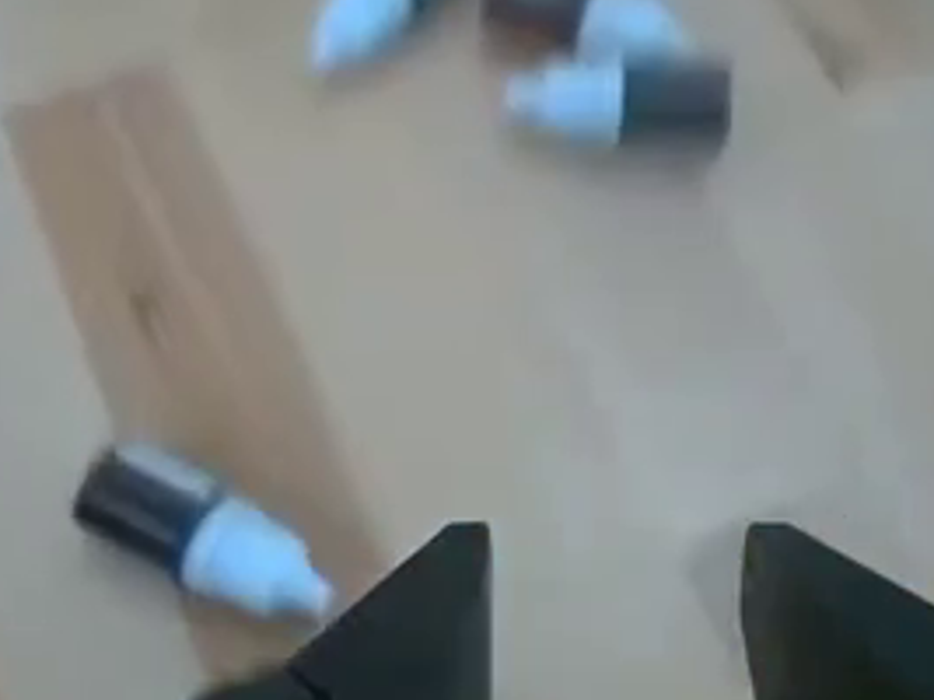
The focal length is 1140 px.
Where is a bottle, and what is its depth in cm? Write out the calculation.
Position in the image: (152, 502)
Edge pixels: (182, 581), (235, 495)
Size in pixels = √((235 − 182)² + (581 − 495)²) = 101 px
Physical size ≈ 1.8 cm
Depth = focal length × physical size / size in pixels = 1140 × 1.8 / 101 = 20.3 cm
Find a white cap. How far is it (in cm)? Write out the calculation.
Position in the image: (246, 561)
Edge pixels: (242, 607), (281, 529)
Size in pixels = √((281 − 242)² + (607 − 529)²) = 87 px
Physical size ≈ 1.5 cm
Depth = focal length × physical size / size in pixels = 1140 × 1.5 / 87 = 19.7 cm
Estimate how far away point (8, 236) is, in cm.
24.0
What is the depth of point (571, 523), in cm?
22.1
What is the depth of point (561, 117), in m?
0.24
